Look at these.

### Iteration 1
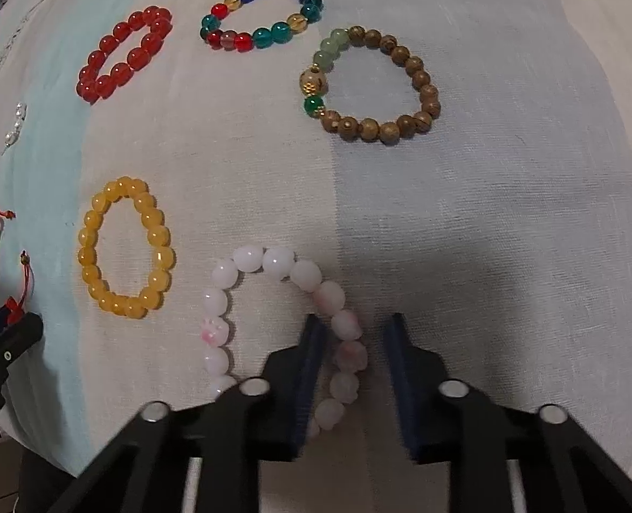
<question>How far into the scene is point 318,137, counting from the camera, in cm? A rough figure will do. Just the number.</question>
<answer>13</answer>
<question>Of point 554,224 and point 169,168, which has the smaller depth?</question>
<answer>point 554,224</answer>
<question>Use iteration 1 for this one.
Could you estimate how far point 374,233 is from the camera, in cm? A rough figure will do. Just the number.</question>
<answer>12</answer>

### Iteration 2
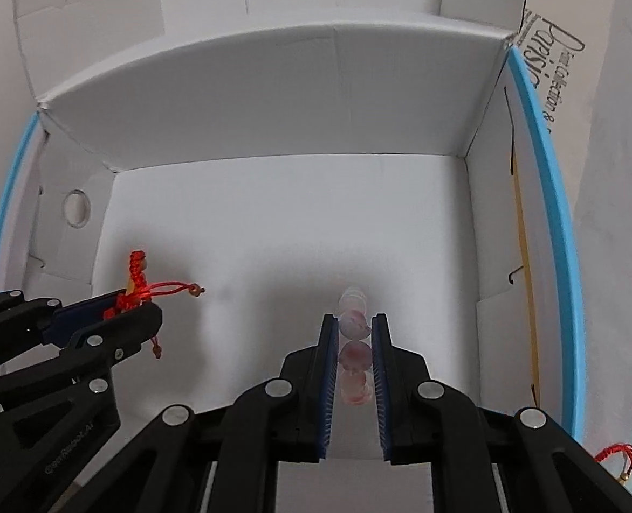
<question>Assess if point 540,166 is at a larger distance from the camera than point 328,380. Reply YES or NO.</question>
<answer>YES.</answer>

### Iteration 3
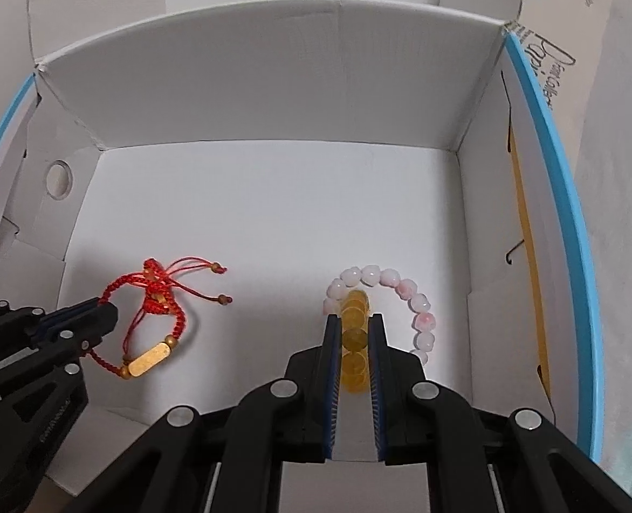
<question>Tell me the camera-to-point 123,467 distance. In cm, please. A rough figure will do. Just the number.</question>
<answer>5</answer>
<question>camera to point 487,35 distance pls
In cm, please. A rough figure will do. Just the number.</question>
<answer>13</answer>
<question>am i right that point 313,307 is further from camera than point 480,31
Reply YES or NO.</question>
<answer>YES.</answer>

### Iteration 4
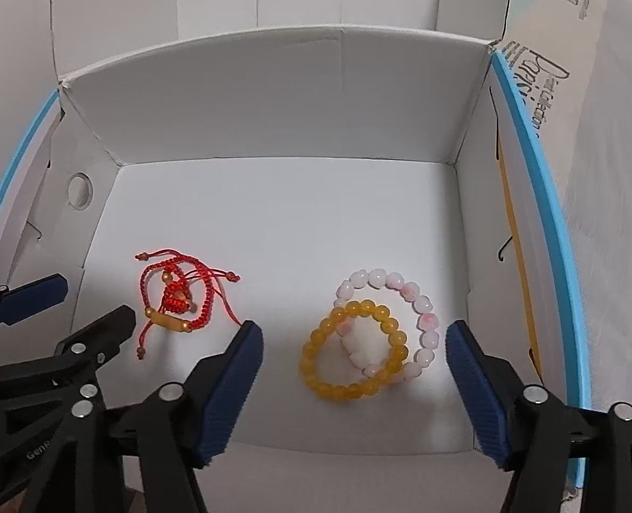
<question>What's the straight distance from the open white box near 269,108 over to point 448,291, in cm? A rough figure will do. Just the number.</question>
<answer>18</answer>
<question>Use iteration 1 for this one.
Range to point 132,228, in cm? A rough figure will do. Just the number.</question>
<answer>14</answer>
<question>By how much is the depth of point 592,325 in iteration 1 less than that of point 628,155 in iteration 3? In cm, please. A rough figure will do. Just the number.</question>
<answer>13</answer>
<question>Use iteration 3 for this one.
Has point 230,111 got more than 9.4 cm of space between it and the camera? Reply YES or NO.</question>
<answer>YES.</answer>
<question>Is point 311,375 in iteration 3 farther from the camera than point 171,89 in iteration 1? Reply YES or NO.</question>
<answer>NO.</answer>
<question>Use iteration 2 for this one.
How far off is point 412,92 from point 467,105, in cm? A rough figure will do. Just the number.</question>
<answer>4</answer>
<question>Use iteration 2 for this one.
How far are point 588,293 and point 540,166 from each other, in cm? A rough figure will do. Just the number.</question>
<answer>15</answer>
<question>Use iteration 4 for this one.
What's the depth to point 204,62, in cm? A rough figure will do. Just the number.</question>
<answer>19</answer>
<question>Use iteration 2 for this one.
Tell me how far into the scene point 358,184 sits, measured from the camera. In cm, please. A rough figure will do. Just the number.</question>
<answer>24</answer>
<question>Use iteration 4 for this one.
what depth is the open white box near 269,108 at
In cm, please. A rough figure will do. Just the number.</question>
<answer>22</answer>
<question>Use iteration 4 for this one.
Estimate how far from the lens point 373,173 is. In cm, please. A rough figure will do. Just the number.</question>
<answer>25</answer>
